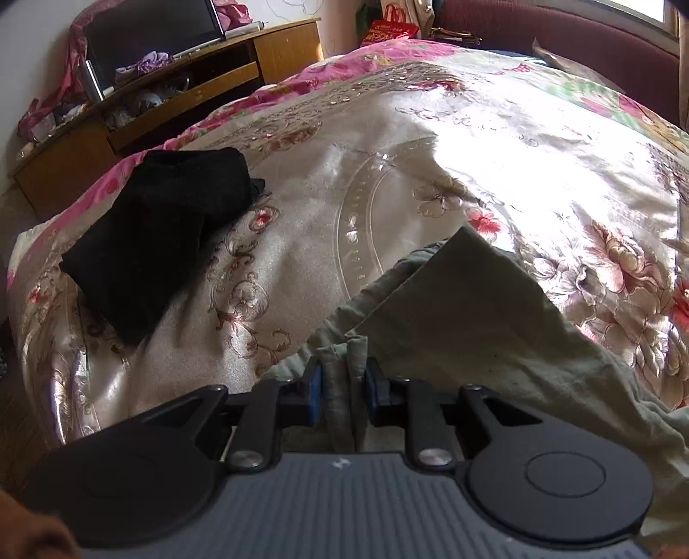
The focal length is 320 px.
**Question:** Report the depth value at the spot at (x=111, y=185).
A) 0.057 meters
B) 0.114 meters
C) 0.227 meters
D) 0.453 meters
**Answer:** D

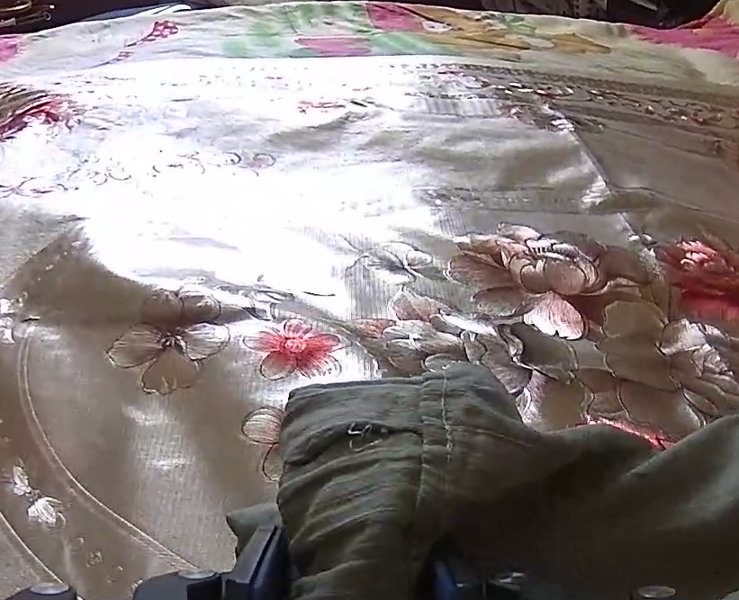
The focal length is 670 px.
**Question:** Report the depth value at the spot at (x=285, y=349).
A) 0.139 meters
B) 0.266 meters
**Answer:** B

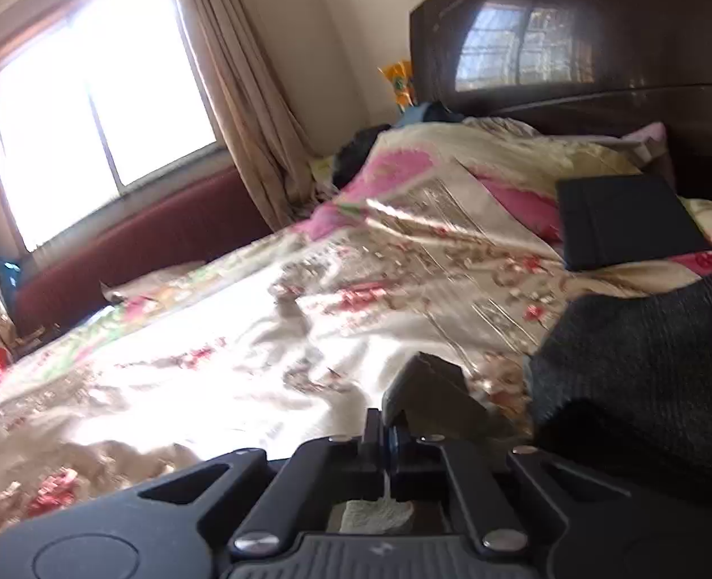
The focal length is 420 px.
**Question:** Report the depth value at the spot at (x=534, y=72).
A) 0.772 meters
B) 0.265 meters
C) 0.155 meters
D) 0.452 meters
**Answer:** A

